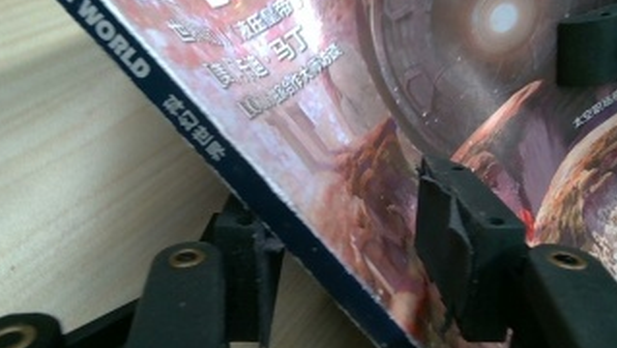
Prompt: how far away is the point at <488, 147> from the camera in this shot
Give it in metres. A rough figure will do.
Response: 0.14 metres

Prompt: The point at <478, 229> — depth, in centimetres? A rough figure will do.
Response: 7 centimetres

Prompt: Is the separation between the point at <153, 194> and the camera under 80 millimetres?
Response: no

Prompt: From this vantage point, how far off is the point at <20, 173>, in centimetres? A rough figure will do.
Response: 14 centimetres

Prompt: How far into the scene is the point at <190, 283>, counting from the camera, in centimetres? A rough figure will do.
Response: 6 centimetres

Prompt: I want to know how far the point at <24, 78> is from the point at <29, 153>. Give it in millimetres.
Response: 36 millimetres

